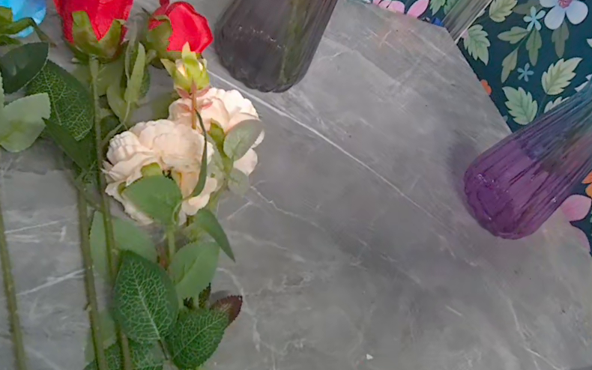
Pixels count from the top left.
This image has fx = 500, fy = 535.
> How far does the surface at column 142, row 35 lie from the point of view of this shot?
440 millimetres
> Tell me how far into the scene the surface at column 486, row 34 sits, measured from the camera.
880 millimetres
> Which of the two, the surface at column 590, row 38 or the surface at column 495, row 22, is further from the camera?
the surface at column 495, row 22
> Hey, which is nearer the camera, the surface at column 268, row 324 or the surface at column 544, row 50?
the surface at column 268, row 324
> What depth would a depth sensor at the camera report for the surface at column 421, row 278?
479 millimetres
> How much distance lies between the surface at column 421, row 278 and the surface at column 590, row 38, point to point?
513 millimetres
